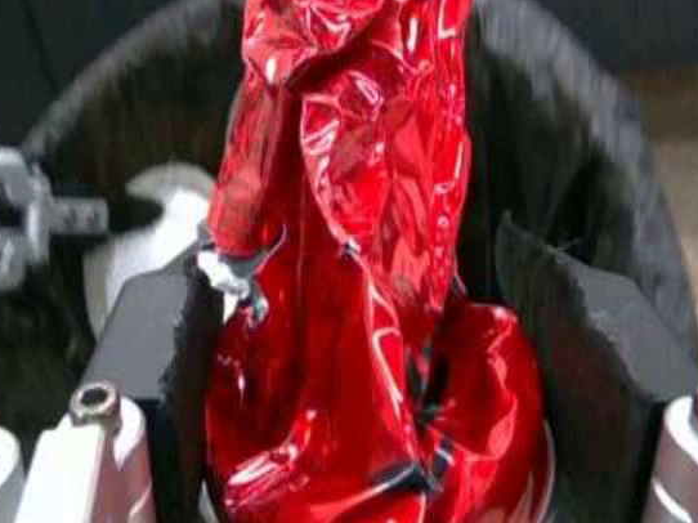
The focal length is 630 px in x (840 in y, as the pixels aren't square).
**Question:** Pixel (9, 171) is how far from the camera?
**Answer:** 0.219 m

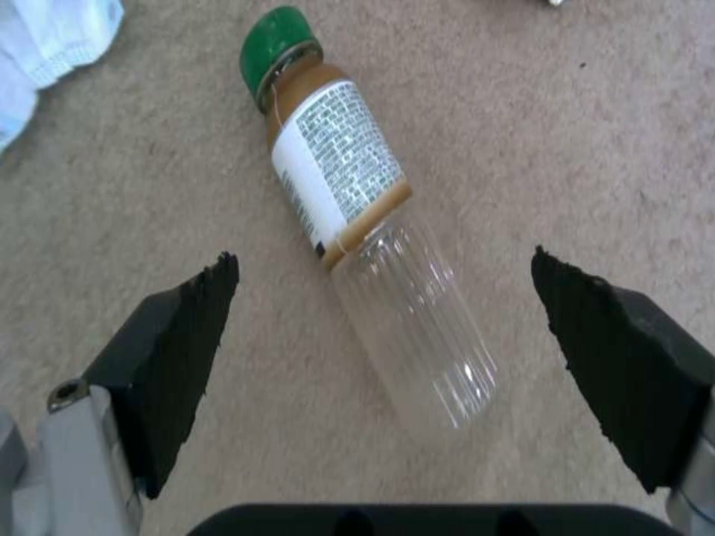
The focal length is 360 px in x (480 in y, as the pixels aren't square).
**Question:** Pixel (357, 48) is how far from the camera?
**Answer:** 0.212 m

